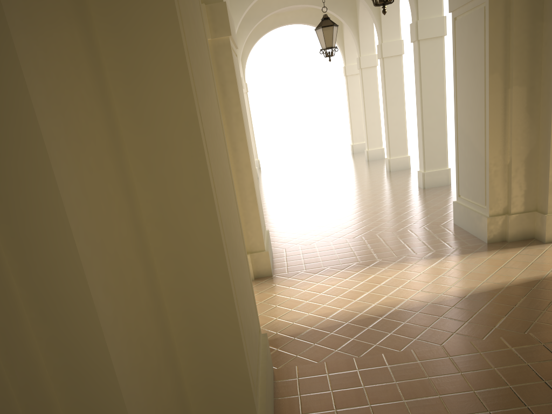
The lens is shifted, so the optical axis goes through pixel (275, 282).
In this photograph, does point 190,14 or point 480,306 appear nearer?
point 190,14

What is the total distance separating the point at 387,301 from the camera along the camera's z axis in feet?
19.9

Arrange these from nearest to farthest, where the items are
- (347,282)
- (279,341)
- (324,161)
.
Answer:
1. (279,341)
2. (347,282)
3. (324,161)

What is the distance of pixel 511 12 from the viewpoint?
6497 millimetres

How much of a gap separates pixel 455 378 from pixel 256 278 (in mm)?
4093

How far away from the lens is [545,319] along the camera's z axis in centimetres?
501

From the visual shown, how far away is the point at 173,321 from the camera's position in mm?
3146

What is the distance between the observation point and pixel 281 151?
3161 cm

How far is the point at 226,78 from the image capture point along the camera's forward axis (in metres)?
6.78

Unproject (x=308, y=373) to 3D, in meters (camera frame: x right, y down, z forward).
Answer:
(0.32, 0.91, 4.74)

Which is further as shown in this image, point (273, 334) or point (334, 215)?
point (334, 215)

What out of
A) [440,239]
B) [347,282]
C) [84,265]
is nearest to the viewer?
[84,265]

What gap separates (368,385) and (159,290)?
2288 millimetres

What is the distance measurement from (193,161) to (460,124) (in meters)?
6.76

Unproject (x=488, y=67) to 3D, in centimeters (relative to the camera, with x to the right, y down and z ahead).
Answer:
(305, -309, 677)

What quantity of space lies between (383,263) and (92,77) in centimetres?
574

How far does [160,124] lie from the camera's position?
2.72m

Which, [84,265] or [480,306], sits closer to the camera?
[84,265]

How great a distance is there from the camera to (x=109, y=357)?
2115mm

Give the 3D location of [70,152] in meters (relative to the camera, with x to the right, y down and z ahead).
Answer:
(-0.88, -0.55, 2.02)

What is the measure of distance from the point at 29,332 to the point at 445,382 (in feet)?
11.3

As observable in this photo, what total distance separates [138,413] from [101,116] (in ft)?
5.03

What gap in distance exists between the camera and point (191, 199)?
9.43 feet
